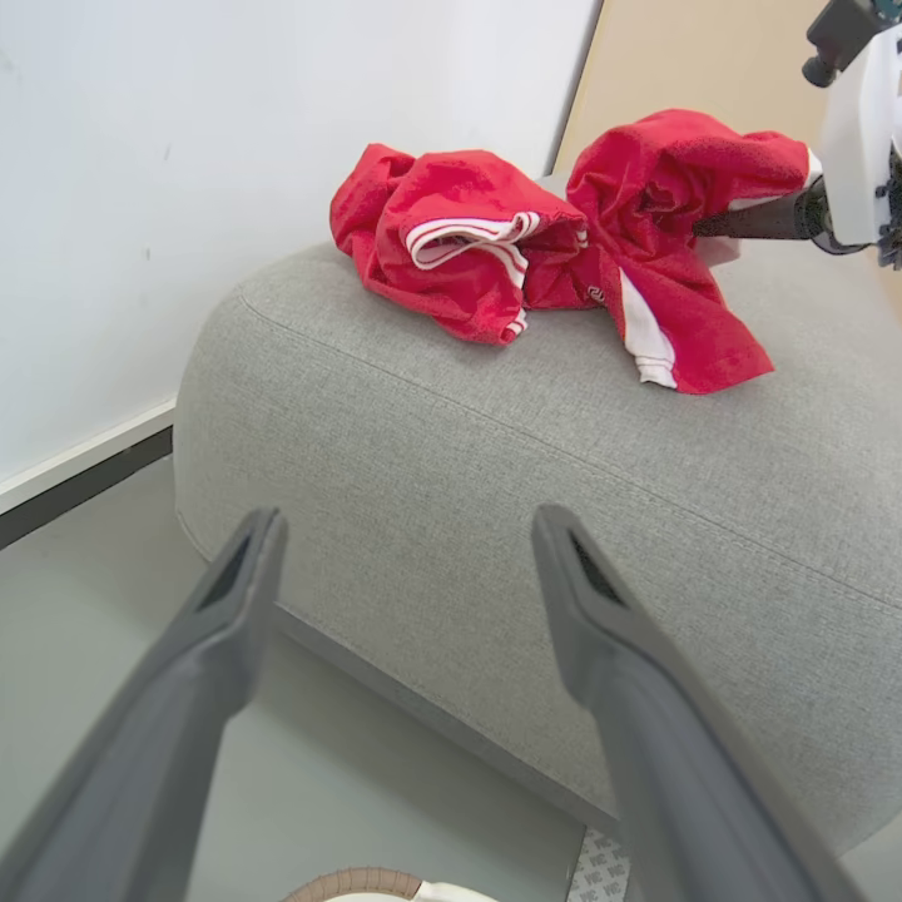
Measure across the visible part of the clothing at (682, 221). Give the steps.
Real size ≈ 16.5 cm
Edge pixels: (646, 380), (707, 116)
Apparent size = √((707 - 646)² + (380 - 116)²) = 271 px
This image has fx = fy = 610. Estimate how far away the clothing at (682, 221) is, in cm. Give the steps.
Distance from the camera = focal length · real size / apparent size = 610 · 16.5 / 271 = 37.1 cm
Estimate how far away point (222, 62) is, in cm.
57.8
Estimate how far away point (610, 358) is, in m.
0.385
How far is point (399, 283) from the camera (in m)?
0.383
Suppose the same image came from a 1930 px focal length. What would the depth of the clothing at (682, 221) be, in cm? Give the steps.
Distance from the camera = focal length · real size / apparent size = 1930 · 16.5 / 271 = 117.5 cm
